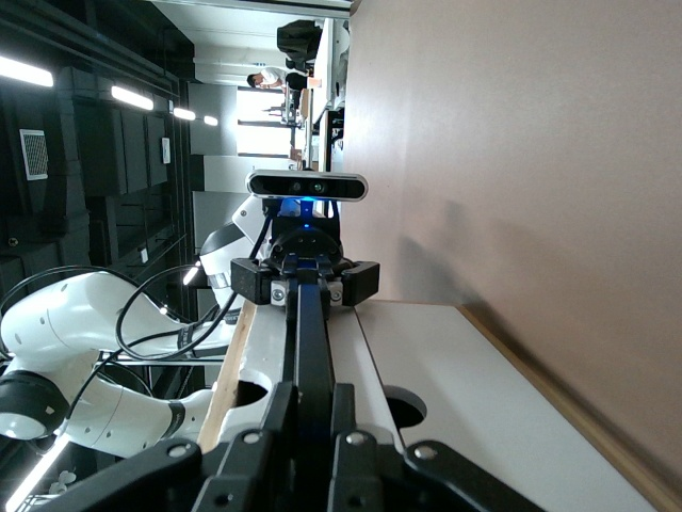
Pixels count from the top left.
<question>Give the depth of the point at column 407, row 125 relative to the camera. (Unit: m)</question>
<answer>0.625 m</answer>
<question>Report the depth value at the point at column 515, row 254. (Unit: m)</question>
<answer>0.317 m</answer>
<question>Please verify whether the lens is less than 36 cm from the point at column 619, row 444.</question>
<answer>yes</answer>
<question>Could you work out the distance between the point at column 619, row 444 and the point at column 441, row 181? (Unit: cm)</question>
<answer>32.7 cm</answer>
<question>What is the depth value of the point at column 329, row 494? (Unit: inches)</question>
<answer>3.5 in</answer>
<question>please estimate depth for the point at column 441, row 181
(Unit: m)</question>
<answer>0.479 m</answer>
